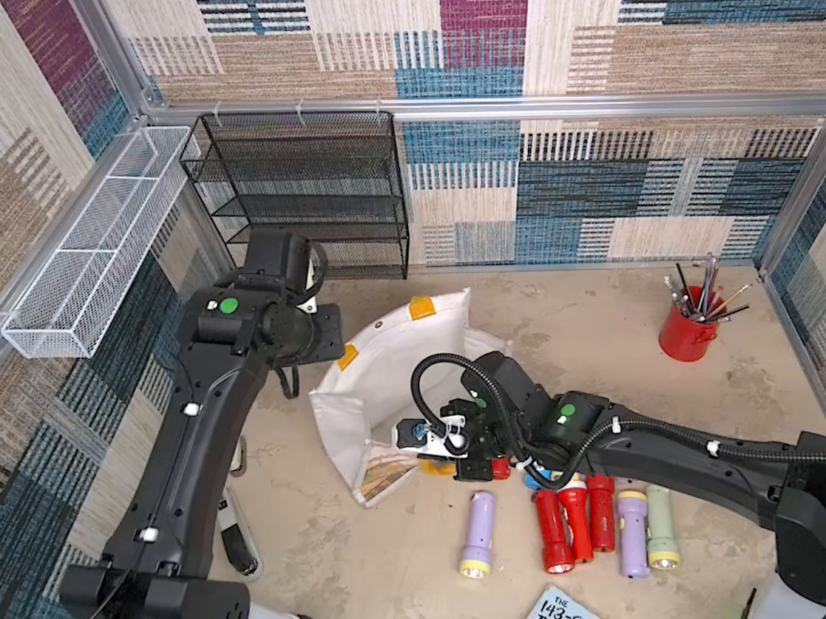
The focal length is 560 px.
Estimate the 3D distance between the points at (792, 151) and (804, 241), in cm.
18.8
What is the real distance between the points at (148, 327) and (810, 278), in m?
1.25
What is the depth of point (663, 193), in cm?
114.3
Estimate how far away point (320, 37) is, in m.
0.88
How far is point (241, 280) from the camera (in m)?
0.55
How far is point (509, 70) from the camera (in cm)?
92.9
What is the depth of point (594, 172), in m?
1.09
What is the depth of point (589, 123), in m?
1.01
